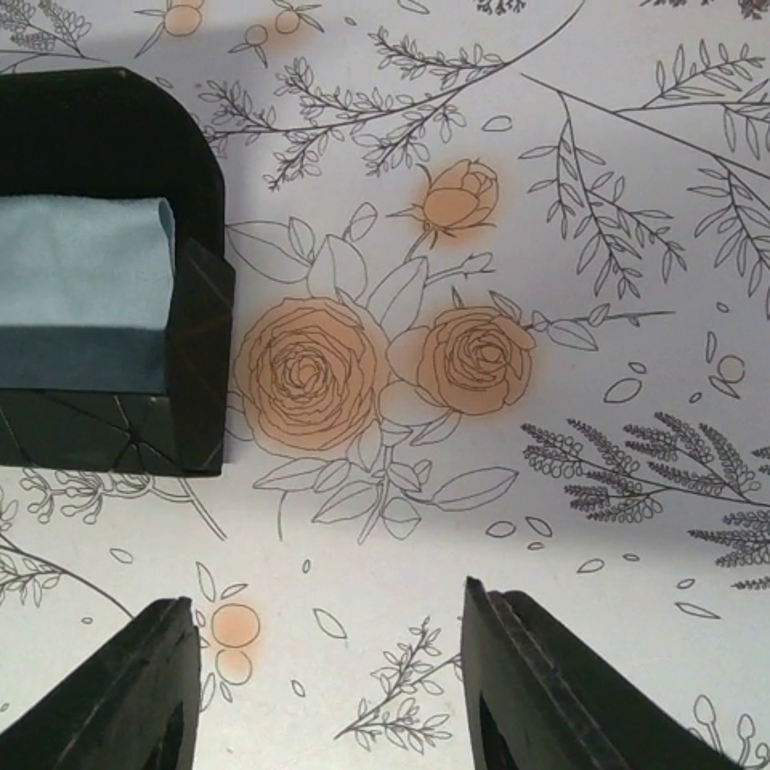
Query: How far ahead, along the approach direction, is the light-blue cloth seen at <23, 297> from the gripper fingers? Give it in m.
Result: 0.105
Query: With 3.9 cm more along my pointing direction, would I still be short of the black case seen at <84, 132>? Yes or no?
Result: yes
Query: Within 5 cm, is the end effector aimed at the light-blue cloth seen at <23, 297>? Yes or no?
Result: no
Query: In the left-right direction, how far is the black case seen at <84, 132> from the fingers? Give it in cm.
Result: 5.5 to the left
